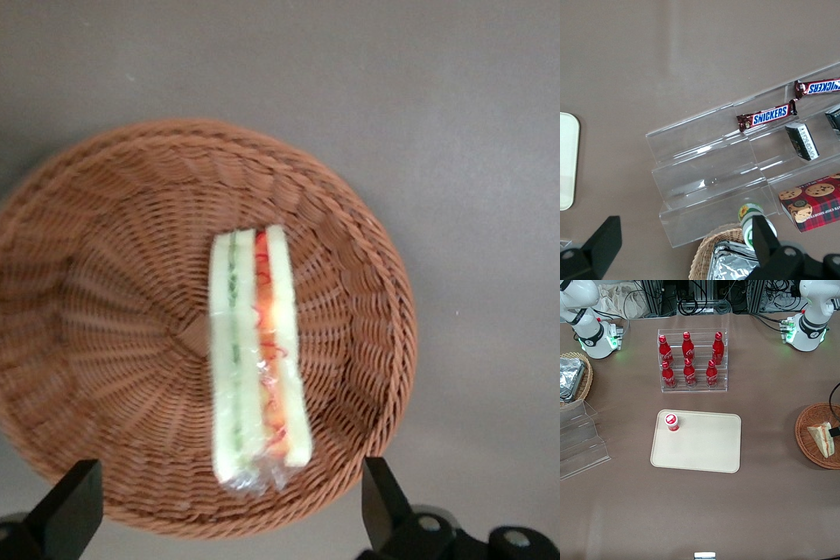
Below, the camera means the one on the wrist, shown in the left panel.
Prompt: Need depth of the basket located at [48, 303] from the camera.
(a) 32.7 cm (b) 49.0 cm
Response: a

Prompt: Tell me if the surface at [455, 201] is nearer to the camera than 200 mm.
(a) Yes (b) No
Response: b

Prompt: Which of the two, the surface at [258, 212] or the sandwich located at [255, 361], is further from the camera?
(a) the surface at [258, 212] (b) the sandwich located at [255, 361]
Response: a

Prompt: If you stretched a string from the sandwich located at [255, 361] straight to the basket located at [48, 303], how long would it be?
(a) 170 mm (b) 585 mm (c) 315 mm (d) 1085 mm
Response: a

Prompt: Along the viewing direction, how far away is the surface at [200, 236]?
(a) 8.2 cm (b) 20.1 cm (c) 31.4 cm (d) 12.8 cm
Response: c

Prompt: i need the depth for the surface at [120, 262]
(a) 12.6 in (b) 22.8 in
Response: a

